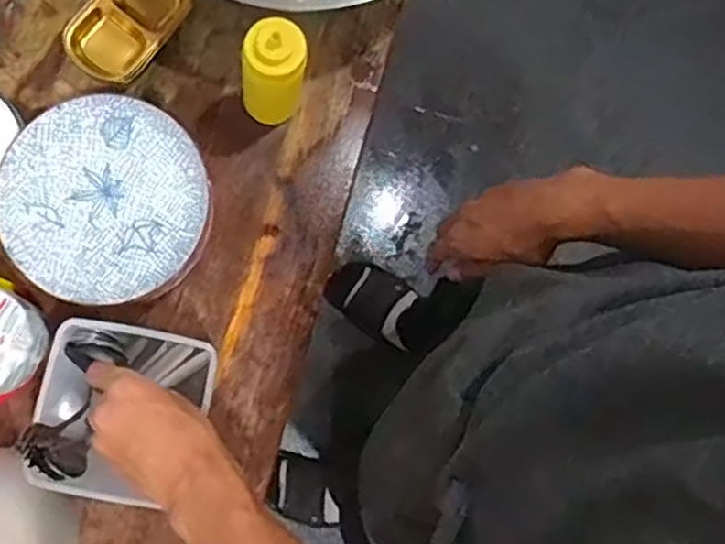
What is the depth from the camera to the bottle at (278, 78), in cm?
70.5
